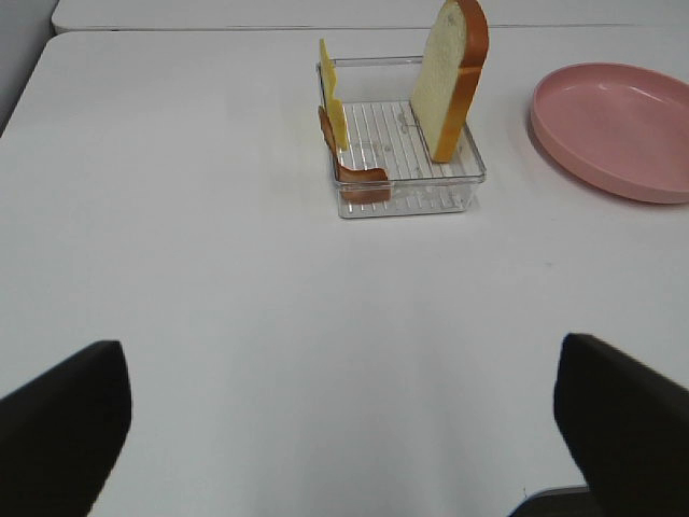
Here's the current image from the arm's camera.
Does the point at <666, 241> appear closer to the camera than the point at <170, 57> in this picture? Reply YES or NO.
YES

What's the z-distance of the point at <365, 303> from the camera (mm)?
423 mm

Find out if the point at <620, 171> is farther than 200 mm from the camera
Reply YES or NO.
YES

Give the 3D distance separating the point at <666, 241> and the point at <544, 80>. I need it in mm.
220 mm

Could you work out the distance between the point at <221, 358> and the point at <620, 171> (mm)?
421 mm

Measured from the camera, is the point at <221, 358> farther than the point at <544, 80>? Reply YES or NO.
NO

